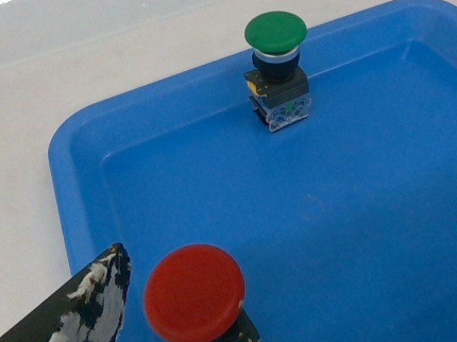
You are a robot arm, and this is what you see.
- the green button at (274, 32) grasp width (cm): 3.8
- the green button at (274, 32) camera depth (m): 0.260
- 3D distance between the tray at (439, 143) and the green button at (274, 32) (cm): 13.8
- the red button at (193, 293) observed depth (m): 0.160
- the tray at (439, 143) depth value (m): 0.298
